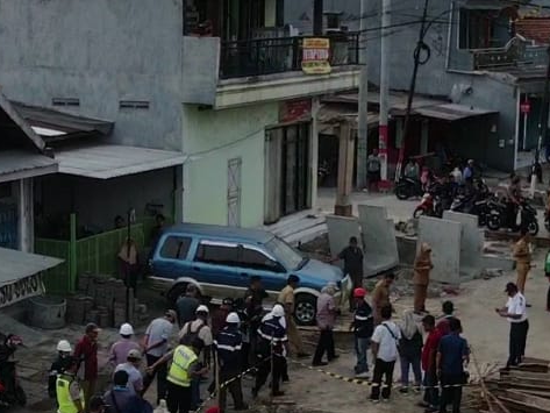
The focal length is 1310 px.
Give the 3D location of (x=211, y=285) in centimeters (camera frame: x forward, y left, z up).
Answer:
(2403, 118, -146)

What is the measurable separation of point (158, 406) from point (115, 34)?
12.3 metres

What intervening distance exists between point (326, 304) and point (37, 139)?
5772mm

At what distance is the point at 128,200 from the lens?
26.9 metres

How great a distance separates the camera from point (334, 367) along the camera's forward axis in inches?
817

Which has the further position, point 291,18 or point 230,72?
point 291,18

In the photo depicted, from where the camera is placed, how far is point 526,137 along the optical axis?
47772 millimetres

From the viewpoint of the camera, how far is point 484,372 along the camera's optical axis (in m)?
19.9

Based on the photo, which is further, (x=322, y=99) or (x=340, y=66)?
(x=322, y=99)

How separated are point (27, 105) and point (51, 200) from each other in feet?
9.02

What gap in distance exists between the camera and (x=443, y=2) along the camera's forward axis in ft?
143

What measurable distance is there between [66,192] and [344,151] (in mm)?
9516

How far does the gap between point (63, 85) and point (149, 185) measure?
292 centimetres

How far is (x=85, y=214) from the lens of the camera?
87.4ft

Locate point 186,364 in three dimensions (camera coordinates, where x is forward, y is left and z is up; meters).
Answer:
(16.42, 1.12, -2.00)

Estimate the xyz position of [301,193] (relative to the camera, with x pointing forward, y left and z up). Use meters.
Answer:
(32.68, -0.66, 0.32)

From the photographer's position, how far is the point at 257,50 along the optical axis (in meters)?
28.9

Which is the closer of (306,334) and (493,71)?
(306,334)

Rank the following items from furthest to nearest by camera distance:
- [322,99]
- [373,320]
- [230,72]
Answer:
[322,99] → [230,72] → [373,320]

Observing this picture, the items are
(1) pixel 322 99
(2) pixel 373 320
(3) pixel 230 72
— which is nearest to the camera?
(2) pixel 373 320

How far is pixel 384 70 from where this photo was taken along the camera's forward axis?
126 feet

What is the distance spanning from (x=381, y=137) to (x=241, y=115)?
10796mm

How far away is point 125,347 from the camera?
16.6 metres
